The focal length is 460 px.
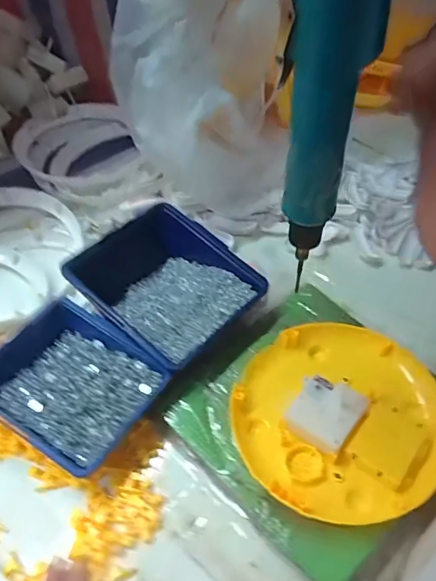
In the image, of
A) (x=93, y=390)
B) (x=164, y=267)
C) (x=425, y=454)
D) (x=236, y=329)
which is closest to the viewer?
(x=425, y=454)

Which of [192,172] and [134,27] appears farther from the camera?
[192,172]

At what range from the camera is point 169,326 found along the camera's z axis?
0.46 meters

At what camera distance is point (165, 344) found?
444 millimetres

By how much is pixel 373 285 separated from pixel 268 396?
0.21 m

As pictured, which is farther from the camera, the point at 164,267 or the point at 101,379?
the point at 164,267

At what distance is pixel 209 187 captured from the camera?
58.4cm

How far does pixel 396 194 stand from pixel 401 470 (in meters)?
0.40

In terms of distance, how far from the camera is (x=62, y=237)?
23.15 inches

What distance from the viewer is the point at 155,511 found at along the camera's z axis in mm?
373

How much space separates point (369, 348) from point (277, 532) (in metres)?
0.19

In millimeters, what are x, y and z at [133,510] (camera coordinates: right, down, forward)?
(-69, 181, 373)

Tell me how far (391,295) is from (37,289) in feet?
1.37

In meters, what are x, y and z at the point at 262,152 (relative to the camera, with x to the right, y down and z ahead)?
(0.057, -0.172, 0.589)

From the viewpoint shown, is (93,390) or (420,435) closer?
(420,435)

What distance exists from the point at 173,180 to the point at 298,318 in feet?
0.77

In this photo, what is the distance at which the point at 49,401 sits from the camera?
1.360 ft

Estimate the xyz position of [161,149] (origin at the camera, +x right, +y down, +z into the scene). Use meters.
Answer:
(-0.065, -0.164, 0.558)

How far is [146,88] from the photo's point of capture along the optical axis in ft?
1.68

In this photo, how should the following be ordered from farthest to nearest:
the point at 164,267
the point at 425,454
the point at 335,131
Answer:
the point at 164,267, the point at 425,454, the point at 335,131

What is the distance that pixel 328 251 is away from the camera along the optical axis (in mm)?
572

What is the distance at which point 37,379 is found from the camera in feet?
1.41

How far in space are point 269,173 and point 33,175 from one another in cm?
30.1
